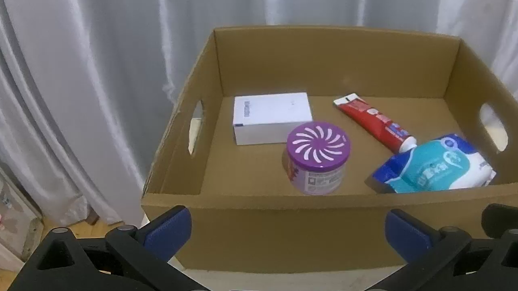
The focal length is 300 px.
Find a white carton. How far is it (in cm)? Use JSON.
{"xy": [271, 118], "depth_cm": 33.1}
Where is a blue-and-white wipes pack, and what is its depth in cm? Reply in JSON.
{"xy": [435, 170], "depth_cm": 25.3}
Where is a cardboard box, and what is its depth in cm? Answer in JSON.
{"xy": [288, 225], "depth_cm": 19.5}
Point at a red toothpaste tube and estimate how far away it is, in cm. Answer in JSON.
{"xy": [374, 122], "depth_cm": 34.8}
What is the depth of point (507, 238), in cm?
7.5
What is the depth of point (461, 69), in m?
0.358
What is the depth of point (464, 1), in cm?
42.6
